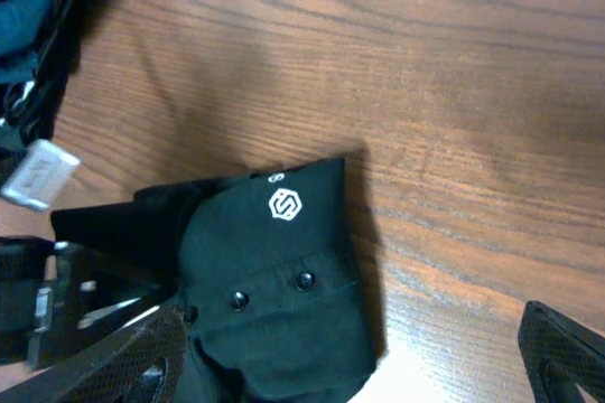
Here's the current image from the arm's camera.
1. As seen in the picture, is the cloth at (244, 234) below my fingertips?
no
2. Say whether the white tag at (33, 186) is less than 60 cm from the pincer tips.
yes
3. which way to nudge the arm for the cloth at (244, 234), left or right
left
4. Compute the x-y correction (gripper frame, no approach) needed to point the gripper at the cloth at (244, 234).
left: 7.4 cm and down: 5.6 cm
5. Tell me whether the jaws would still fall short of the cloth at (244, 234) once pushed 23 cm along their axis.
no
